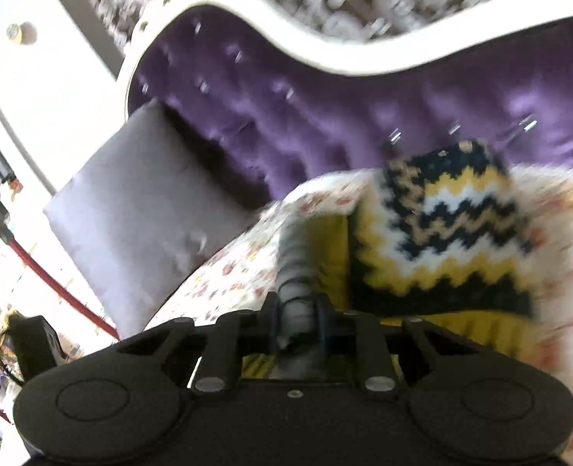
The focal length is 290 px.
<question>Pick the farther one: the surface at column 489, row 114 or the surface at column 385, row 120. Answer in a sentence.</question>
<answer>The surface at column 385, row 120 lies farther out.</answer>
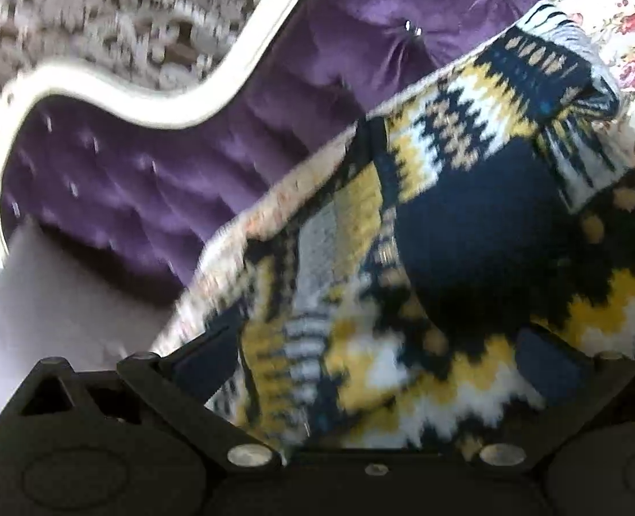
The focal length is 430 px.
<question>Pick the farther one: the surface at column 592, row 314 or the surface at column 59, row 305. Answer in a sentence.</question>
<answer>The surface at column 59, row 305 lies farther out.</answer>
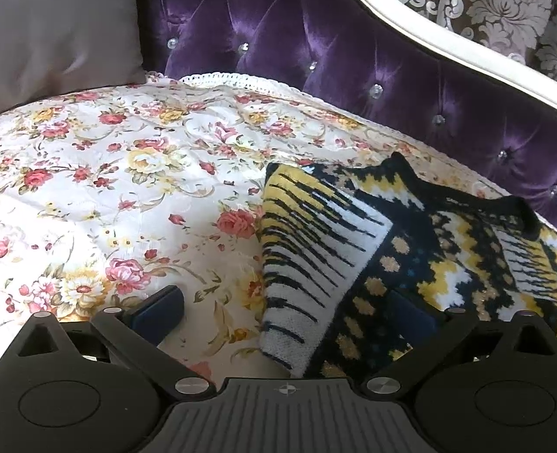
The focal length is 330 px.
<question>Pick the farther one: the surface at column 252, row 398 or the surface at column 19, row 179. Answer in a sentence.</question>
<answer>The surface at column 19, row 179 lies farther out.</answer>
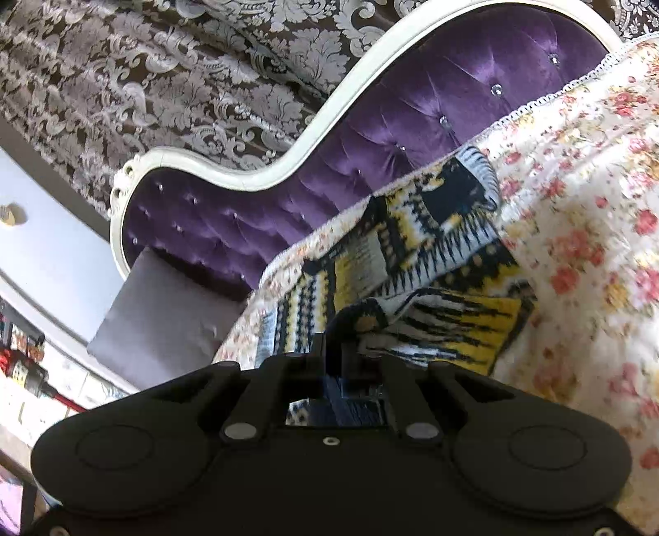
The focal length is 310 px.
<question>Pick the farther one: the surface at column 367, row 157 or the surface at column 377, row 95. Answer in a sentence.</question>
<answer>The surface at column 367, row 157 lies farther out.</answer>
